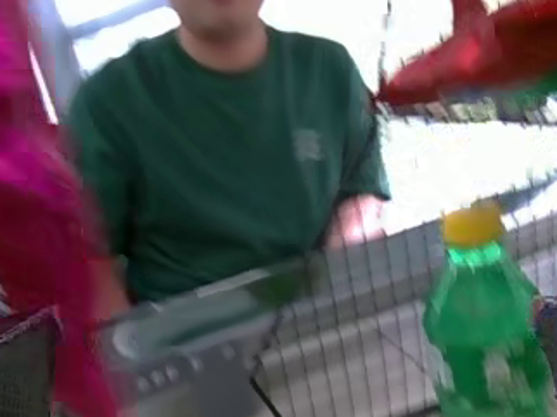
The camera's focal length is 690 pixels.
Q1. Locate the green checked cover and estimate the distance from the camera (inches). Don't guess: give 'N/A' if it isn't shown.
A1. N/A

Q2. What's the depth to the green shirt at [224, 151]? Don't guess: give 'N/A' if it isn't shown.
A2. 36 in

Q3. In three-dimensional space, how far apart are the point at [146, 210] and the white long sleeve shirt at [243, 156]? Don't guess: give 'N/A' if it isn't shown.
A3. N/A

